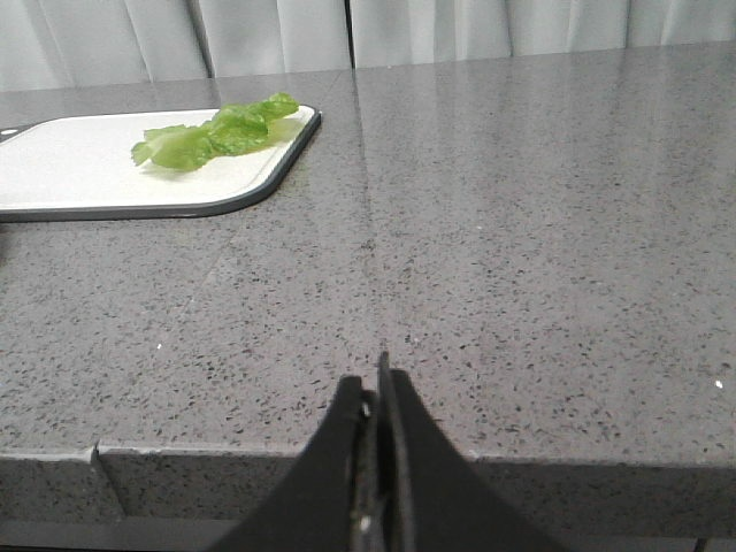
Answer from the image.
the cutting board at <67, 169> ahead of fingertips along the approach axis: 36.2 cm
the cutting board at <67, 169> left-right relation to gripper: left
